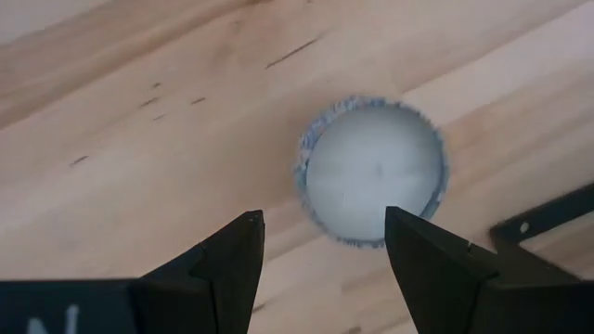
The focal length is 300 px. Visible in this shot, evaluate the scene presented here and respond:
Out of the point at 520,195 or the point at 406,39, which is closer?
the point at 406,39

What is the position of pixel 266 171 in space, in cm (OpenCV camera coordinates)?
(-1.6, 0.1, 14.6)

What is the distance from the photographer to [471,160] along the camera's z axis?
0.156m

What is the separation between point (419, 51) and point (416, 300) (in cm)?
11.2

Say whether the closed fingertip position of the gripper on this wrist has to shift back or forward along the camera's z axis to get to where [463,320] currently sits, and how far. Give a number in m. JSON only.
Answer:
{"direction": "back", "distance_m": 0.046}

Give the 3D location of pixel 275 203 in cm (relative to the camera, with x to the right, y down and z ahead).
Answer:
(-1.2, 1.7, 15.0)

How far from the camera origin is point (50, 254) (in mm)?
144

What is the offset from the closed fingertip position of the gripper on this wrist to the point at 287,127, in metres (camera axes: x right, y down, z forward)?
(-0.016, -0.039, 0.033)

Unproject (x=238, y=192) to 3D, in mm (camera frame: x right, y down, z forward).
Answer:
(-30, 11, 147)

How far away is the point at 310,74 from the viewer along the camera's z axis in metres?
0.139

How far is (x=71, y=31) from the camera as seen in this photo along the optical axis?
12.5 cm

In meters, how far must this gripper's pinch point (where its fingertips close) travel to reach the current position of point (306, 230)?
0.047

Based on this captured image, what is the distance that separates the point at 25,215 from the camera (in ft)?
0.457

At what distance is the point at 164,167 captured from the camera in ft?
0.462

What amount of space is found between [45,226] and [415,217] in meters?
0.164

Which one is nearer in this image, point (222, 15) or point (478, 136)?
point (222, 15)

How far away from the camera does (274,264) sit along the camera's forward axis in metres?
0.157

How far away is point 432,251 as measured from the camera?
0.242 feet

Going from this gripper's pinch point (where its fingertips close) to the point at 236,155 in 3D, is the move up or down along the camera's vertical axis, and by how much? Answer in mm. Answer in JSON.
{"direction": "up", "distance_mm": 26}

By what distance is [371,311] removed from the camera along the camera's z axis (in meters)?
0.169

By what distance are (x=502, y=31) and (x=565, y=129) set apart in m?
0.065

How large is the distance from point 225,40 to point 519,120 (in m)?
0.152

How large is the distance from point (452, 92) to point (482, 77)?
0.017 metres

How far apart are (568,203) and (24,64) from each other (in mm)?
276
